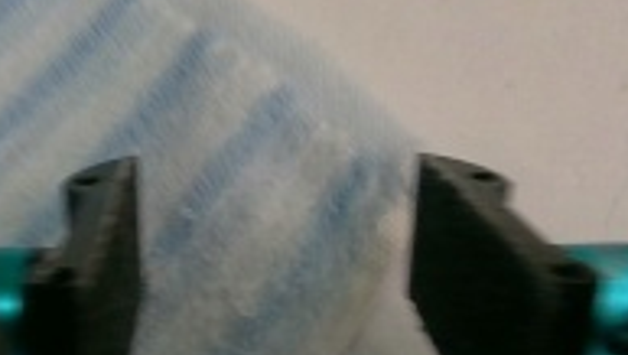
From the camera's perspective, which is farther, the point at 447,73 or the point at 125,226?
the point at 447,73

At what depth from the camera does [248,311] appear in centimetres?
10.9

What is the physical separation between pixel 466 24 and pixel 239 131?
0.06 m

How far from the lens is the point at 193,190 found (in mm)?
96

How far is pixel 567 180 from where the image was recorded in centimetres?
13.1

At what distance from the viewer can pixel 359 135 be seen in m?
0.11

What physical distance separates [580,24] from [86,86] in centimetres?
9.6

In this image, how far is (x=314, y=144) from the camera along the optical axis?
0.337 ft

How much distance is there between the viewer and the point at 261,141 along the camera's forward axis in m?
0.10

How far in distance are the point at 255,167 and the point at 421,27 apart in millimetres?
55

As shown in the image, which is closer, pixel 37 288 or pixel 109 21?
pixel 37 288

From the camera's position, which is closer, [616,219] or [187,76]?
[187,76]

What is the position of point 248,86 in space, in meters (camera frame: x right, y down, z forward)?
(-0.010, -0.014, 0.107)

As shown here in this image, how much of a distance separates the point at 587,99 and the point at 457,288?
0.07 meters

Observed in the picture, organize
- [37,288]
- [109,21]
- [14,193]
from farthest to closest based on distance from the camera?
[109,21], [14,193], [37,288]

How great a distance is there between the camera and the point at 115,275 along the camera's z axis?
0.08 m

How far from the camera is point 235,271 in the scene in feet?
0.34

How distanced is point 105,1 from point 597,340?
0.10 meters

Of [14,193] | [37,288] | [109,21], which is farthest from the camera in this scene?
[109,21]

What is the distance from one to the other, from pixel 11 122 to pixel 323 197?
0.06 meters

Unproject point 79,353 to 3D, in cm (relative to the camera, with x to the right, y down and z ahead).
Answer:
(-2.3, 1.8, 6.8)

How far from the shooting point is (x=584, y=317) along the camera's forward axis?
7.3 centimetres

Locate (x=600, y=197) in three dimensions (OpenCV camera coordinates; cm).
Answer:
(4.8, 0.3, 13.1)
